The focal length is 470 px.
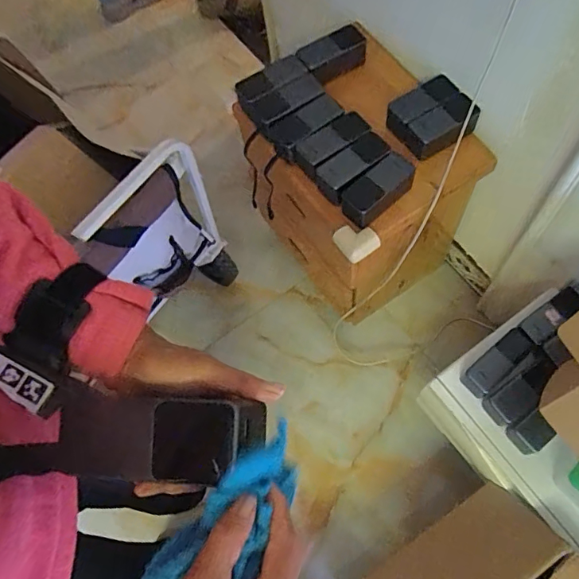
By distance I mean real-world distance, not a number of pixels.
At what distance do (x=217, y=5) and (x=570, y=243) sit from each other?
1.415m

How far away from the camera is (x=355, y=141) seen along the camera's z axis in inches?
32.85

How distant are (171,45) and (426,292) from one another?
1166 millimetres

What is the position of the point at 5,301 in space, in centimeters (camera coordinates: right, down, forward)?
(-17.7, 1.1, 32.8)

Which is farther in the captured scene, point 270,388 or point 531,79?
point 531,79

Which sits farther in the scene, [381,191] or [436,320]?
[436,320]

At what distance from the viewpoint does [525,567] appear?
62.6 cm

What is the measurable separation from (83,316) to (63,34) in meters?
2.139

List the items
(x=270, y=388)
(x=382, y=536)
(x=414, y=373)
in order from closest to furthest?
1. (x=270, y=388)
2. (x=382, y=536)
3. (x=414, y=373)

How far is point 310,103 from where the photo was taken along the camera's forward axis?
0.885m

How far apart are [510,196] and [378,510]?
2.765 ft

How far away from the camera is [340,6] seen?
1.115 m

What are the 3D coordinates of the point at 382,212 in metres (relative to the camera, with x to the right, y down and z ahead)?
(0.166, -0.127, 0.809)

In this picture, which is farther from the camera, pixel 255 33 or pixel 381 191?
pixel 255 33

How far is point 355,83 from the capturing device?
91.9cm

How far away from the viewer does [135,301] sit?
14.06 inches

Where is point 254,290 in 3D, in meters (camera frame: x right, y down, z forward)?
(-0.084, 0.012, 1.322)

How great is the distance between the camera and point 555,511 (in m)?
0.691

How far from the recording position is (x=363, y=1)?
3.408 feet

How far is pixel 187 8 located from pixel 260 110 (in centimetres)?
111.0

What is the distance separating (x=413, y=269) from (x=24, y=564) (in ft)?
3.345

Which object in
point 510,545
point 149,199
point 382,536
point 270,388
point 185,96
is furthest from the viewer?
point 185,96

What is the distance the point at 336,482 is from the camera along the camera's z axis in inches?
41.02
